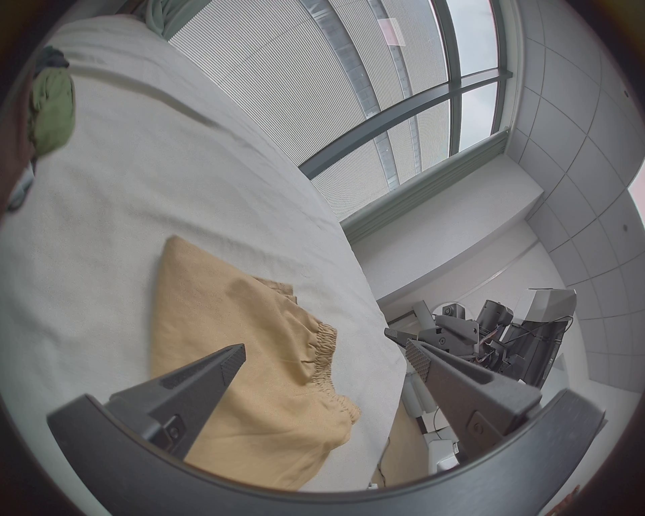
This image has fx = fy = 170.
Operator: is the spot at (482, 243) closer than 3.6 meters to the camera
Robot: Yes
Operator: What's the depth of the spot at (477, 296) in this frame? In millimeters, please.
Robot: Approx. 1949 millimeters
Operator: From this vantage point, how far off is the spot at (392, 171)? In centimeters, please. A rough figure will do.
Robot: Approx. 154 centimeters
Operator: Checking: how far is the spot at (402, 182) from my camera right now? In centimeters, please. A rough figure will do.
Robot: Approx. 171 centimeters
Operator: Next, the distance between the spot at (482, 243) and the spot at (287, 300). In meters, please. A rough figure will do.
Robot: Approx. 2.49 meters
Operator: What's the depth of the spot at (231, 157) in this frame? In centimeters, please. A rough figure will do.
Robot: Approx. 37 centimeters
